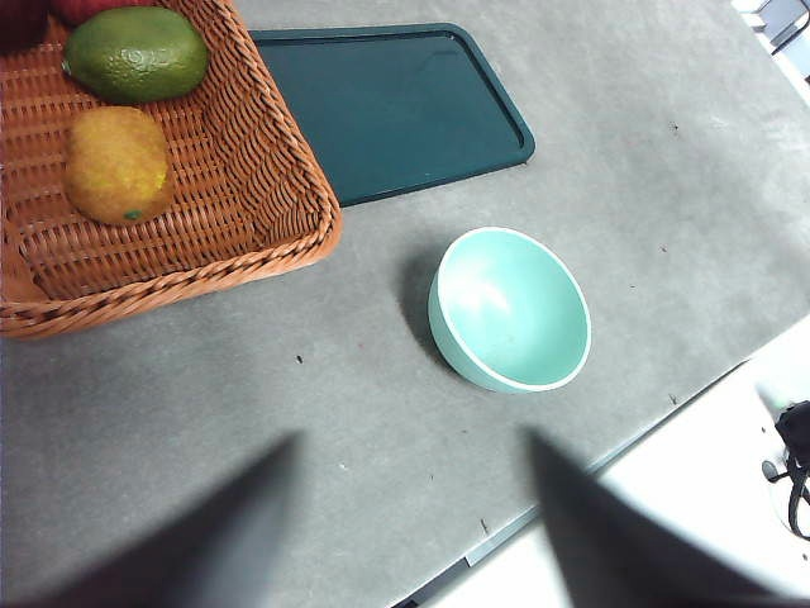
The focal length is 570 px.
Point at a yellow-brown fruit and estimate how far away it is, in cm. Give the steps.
Location: (118, 166)
Edge pixels: (118, 107), (118, 223)
Size in the image = 223 − 107 = 116 px
True size ≈ 6.6 cm
Depth = focal length × true size / size in the image = 570 × 6.6 / 116 = 32.4 cm
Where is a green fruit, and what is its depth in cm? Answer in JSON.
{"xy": [137, 53], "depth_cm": 34.1}
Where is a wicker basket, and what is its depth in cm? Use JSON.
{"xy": [272, 190], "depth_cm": 36.8}
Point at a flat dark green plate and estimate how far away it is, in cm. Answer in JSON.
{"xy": [386, 107], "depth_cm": 49.0}
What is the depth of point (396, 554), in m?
0.338
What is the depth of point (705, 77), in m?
0.769
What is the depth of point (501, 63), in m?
0.589
